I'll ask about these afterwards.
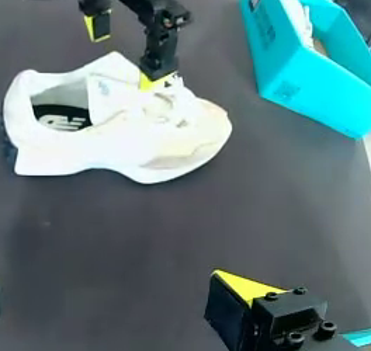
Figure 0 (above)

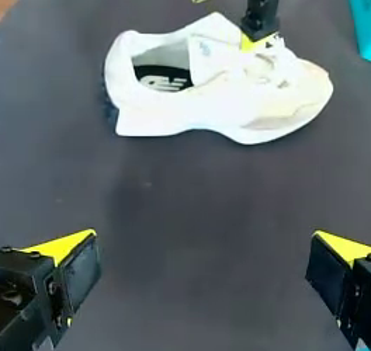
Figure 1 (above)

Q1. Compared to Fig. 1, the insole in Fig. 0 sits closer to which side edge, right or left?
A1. Left.

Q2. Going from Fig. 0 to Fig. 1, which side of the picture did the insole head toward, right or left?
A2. Right.

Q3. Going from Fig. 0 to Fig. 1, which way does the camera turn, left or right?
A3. Left.

